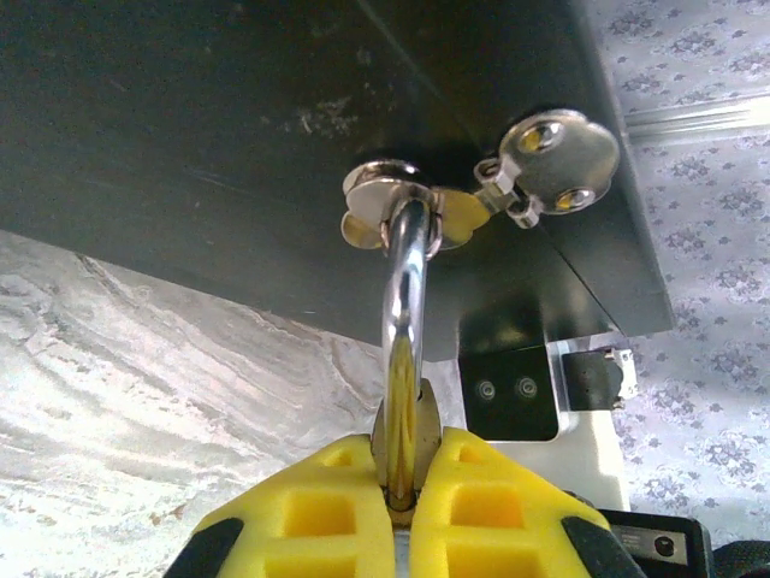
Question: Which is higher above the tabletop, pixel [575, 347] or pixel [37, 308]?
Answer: Pixel [575, 347]

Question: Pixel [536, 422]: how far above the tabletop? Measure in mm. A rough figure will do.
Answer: 84mm

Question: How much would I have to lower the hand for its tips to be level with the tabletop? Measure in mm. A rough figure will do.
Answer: 90mm

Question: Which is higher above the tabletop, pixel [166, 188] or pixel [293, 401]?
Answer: Pixel [166, 188]

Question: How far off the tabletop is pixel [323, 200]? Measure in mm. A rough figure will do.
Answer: 88mm

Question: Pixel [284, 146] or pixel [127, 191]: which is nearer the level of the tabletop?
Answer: Pixel [127, 191]

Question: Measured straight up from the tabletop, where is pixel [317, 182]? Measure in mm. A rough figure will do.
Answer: 91mm

